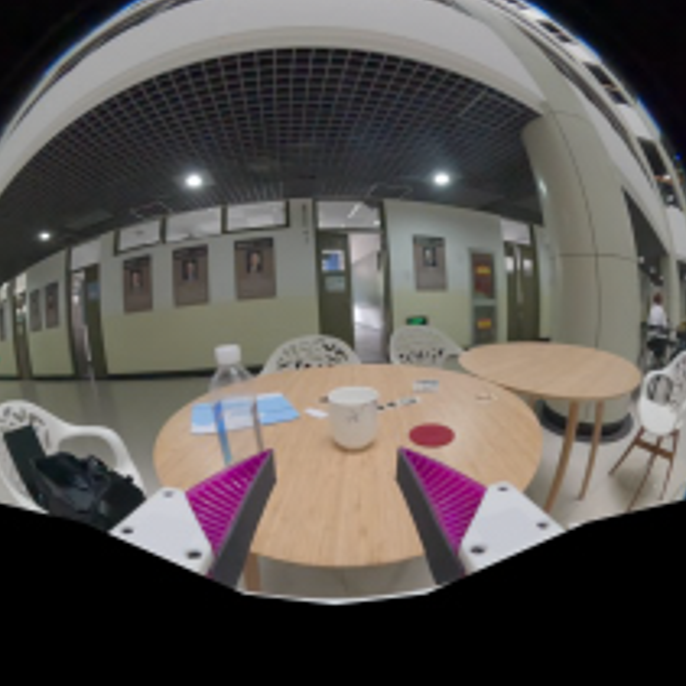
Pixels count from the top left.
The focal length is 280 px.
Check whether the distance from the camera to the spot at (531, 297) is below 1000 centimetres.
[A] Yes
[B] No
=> [A] Yes
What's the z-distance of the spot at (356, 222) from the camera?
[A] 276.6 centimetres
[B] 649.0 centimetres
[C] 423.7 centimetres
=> [C] 423.7 centimetres
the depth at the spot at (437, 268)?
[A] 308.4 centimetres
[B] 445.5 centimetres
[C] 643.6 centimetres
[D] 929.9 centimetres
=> [B] 445.5 centimetres
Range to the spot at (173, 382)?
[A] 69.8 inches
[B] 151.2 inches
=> [B] 151.2 inches
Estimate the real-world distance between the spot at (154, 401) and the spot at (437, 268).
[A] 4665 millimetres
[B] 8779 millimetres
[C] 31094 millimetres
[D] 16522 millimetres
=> [A] 4665 millimetres
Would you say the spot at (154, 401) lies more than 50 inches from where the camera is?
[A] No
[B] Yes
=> [B] Yes
